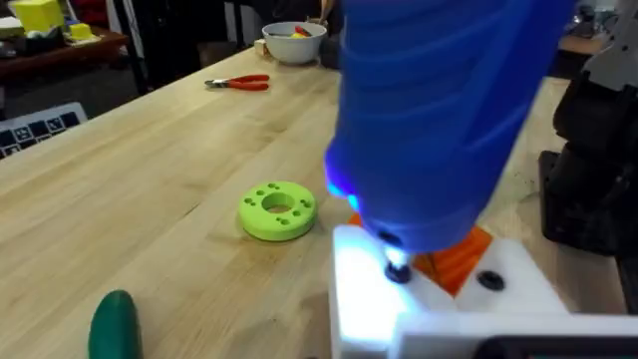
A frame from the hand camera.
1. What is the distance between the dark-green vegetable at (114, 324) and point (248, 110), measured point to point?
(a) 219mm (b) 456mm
b
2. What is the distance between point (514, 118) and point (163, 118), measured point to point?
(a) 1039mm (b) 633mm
b
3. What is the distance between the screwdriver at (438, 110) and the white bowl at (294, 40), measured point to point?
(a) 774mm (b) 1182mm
a
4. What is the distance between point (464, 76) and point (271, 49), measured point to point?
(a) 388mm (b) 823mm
b
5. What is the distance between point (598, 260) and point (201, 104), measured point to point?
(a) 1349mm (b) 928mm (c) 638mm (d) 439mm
c
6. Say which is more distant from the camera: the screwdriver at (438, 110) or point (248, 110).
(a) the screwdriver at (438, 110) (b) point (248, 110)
b
